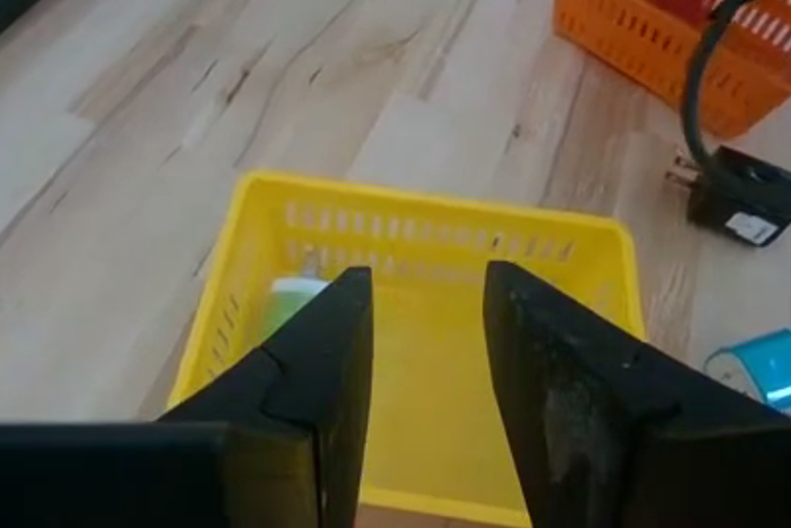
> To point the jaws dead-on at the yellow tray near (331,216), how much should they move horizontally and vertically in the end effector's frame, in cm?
2.9 cm left; 4.7 cm down
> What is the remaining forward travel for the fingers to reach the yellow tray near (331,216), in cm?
~14.4 cm
